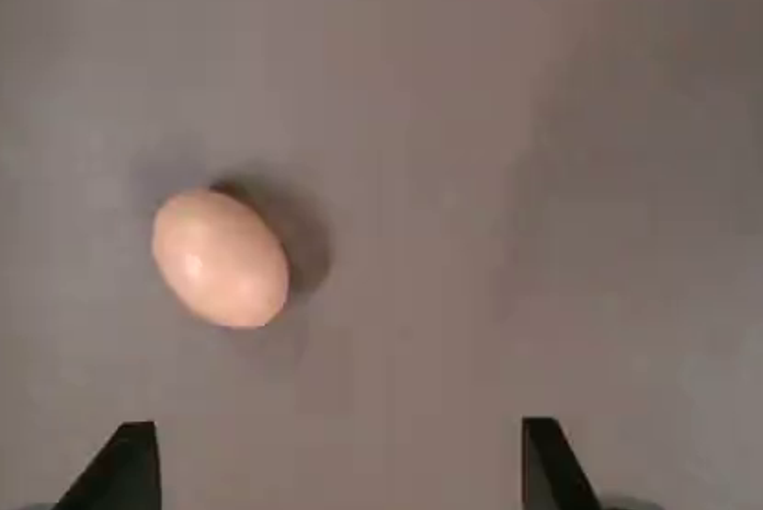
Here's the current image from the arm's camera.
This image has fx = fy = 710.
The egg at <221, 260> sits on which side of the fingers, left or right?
left
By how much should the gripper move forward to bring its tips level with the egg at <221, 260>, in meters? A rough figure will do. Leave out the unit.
0.10
